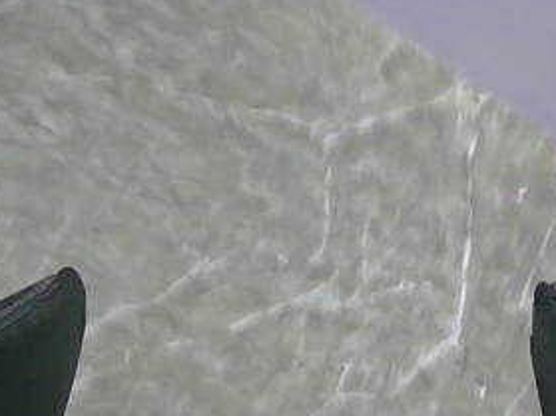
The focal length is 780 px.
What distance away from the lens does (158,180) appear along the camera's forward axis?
541 mm

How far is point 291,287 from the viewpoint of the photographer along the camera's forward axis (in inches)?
21.41

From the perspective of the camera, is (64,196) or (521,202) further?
(521,202)

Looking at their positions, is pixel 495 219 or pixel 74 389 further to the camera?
pixel 495 219

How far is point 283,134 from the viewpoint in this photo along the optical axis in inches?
23.73

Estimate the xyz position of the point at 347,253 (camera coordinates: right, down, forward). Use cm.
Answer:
(5.2, 3.4, 57.6)

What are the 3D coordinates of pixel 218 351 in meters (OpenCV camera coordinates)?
(-0.037, 0.091, 0.502)

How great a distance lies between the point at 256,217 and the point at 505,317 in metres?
0.217

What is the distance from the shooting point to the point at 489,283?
617 mm

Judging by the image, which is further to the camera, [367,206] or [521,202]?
[521,202]

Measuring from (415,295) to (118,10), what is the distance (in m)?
0.309

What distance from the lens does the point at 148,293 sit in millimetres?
501

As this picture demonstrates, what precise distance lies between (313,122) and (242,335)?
0.632 feet

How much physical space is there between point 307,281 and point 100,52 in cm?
22.1

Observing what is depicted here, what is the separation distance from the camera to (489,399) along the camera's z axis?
1.859ft

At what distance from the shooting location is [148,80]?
0.575m

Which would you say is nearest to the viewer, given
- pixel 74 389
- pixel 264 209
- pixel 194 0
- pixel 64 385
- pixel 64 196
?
pixel 64 385

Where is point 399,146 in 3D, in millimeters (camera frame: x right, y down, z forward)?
(102, -51, 645)

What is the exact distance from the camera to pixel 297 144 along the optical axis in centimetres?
60.3

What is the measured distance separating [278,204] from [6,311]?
1.476 ft

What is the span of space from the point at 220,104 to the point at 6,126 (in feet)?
0.506

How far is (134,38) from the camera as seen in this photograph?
0.587 m

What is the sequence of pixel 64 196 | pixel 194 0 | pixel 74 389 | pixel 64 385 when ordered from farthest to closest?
1. pixel 194 0
2. pixel 64 196
3. pixel 74 389
4. pixel 64 385
